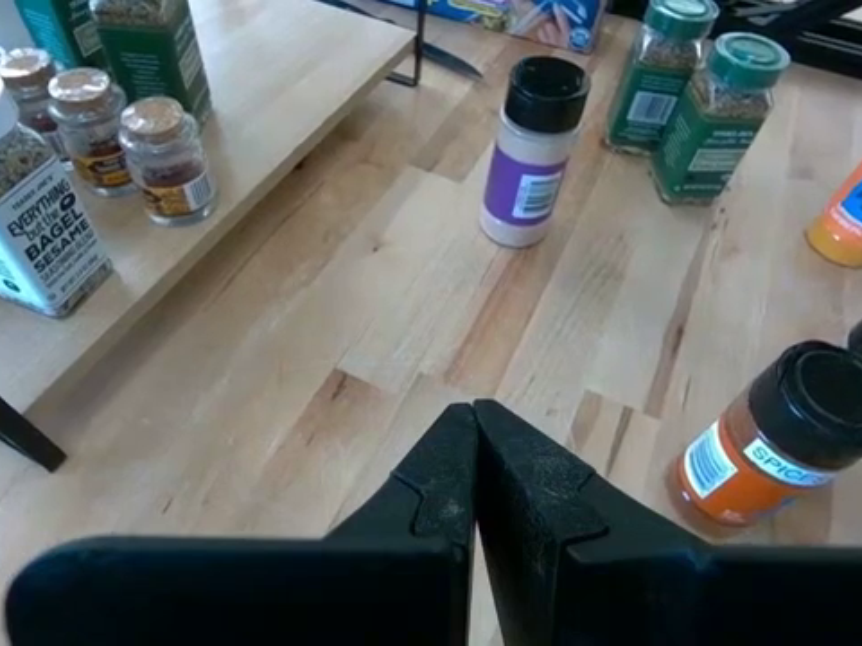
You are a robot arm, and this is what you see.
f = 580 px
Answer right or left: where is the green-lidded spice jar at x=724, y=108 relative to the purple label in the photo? Right
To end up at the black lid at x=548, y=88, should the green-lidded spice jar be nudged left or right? Left
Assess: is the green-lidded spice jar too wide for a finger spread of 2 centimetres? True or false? True
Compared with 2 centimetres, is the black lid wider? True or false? True
